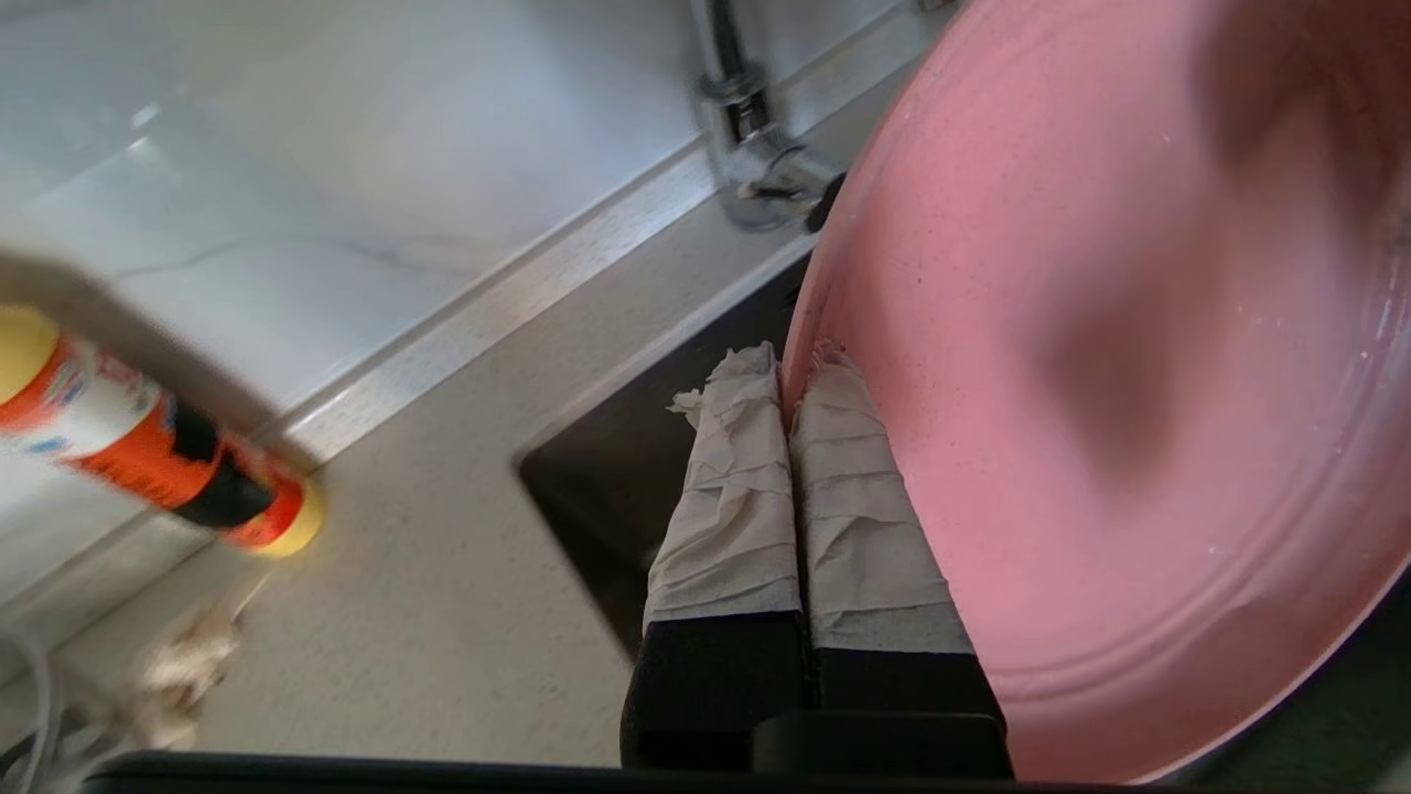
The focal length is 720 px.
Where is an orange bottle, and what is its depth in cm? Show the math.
Position in the image: (90, 415)
Opposite edges: (117, 487), (172, 395)
Apparent size = sqrt((172 - 117)^2 + (487 - 395)^2) = 107 px
Actual size ≈ 5.4 cm
Depth = focal length * actual size / apparent size = 720 * 5.4 / 107 = 36.3 cm
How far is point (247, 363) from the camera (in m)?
0.457
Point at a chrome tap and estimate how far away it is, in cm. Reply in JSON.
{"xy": [781, 183], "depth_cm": 45.9}
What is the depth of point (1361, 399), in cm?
19.3
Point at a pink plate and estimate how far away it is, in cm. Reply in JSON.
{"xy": [1105, 288], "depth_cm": 16.8}
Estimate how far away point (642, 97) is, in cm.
50.1
